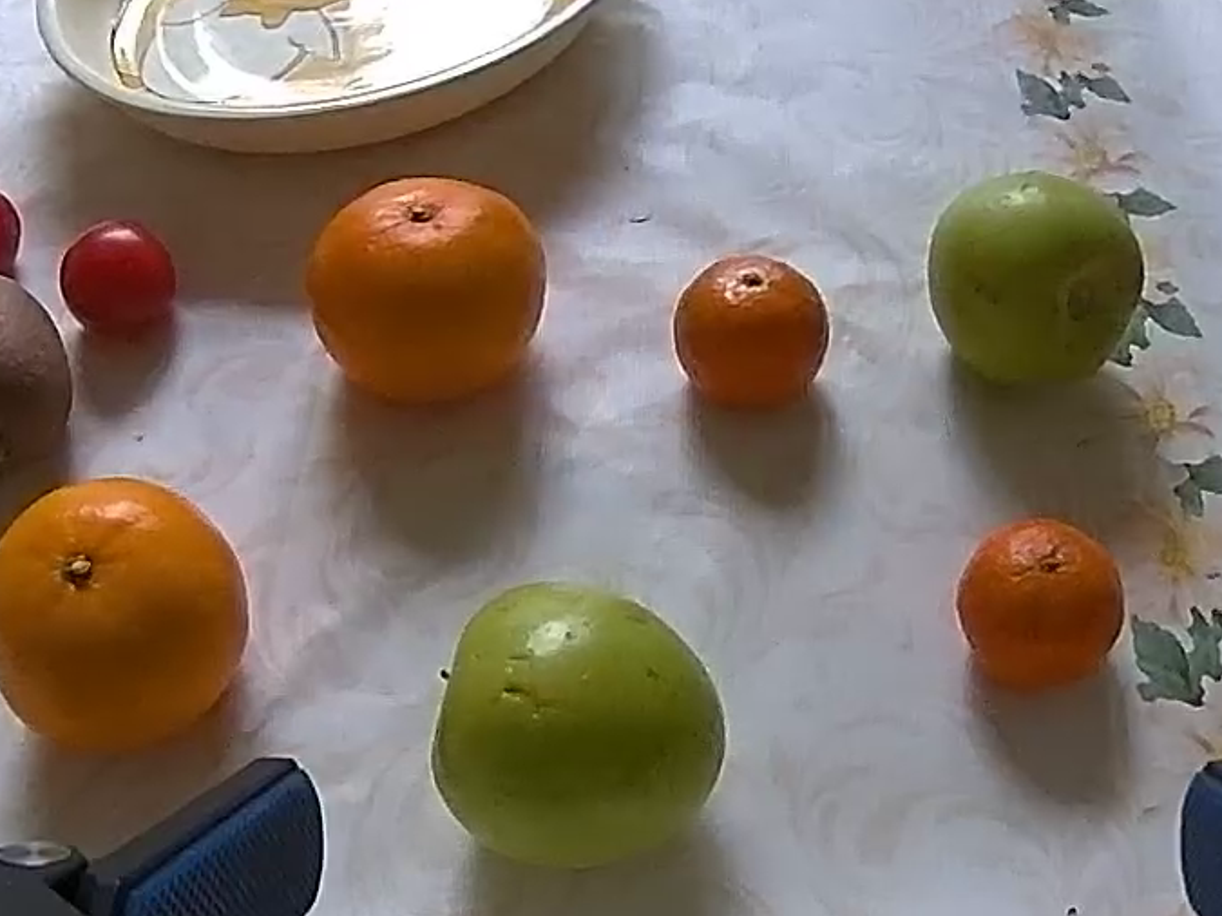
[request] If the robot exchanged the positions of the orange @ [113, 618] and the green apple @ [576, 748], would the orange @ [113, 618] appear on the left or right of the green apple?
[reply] Right
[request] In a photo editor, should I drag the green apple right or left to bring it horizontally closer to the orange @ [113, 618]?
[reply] Left
